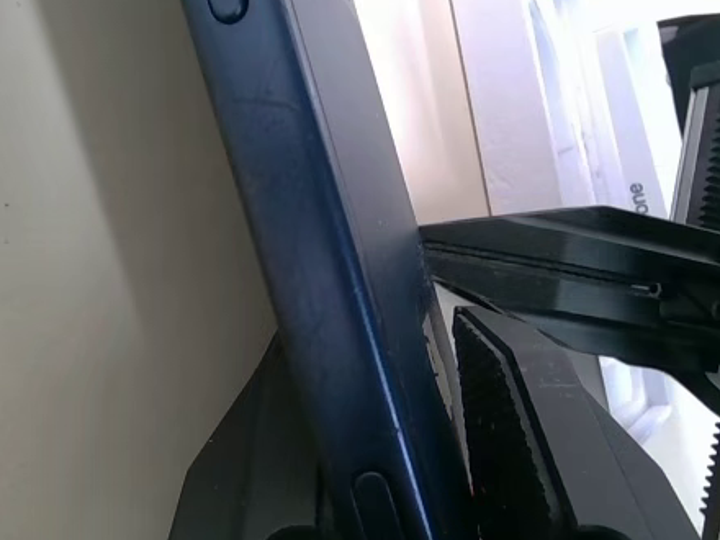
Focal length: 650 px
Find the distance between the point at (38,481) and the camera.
Around 7.1 cm

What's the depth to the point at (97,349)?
Around 7.9 cm

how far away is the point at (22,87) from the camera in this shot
Around 7.8 cm

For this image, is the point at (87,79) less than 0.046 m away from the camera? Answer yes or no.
No

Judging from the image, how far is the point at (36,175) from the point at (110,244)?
Around 1.2 cm

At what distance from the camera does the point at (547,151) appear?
Around 19.7 cm

